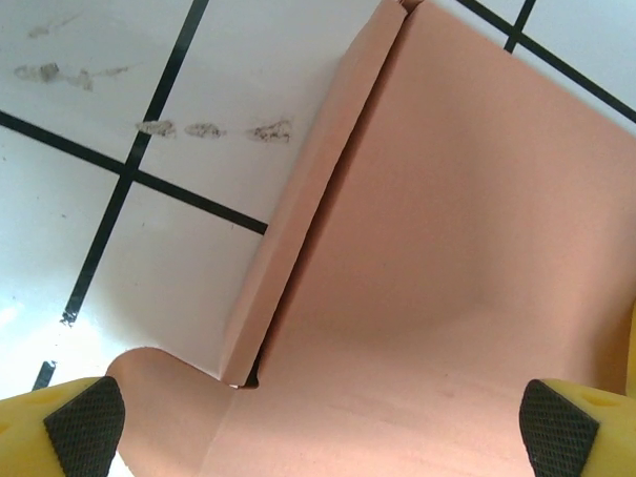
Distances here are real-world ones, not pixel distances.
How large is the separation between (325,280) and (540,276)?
0.064m

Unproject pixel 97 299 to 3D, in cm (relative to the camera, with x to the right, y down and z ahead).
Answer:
(-6.9, 1.9, 12.9)

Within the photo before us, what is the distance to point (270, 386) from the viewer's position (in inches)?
4.15

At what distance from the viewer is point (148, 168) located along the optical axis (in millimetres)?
127

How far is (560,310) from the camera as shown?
12.2 cm

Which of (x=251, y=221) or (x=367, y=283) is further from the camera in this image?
(x=251, y=221)

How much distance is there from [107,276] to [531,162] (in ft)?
0.423

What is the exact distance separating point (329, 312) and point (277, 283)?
0.015 meters

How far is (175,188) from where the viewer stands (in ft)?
0.426

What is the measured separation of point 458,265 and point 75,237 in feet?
0.369

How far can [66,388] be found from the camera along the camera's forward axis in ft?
0.274

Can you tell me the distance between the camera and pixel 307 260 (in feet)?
0.333

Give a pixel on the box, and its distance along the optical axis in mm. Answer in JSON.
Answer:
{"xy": [455, 254], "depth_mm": 111}

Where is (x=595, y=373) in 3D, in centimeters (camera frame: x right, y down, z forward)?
(8.7, 4.3, 12.9)

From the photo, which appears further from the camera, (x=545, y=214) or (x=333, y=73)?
(x=333, y=73)

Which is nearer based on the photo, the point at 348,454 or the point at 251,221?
the point at 348,454

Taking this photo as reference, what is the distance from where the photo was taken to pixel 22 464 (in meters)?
0.064

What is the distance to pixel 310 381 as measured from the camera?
10.7cm
